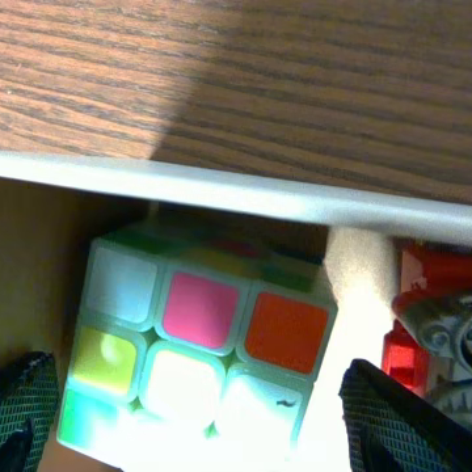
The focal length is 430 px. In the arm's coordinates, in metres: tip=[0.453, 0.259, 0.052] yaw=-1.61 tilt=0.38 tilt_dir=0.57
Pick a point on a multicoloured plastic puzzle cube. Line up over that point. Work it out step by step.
Multicoloured plastic puzzle cube: at (207, 314)
Spot straight below the gripper: (195, 390)
Offset right in the picture ≈ 0.003 m
Offset up in the picture ≈ 0.018 m
Picture right, in the arm's axes = (cos(yaw), sin(yaw)) = (cos(-1.61), sin(-1.61)) = (-0.039, -0.999)
Picture up, in the arm's axes = (-sin(yaw), cos(yaw)) = (0.999, -0.039)
Move = offset right · picture right + offset up · picture up = 0.003 · (-0.039, -0.999) + 0.018 · (0.999, -0.039) = (0.018, -0.004) m
Target = tip + move = (0.453, 0.259) + (0.018, -0.004) = (0.471, 0.255) m
Distance to move = √(0.018² + (-0.004)²) = 0.018 m
Already lined up (within 0.02 m)? 0.018 < 0.02, so yes
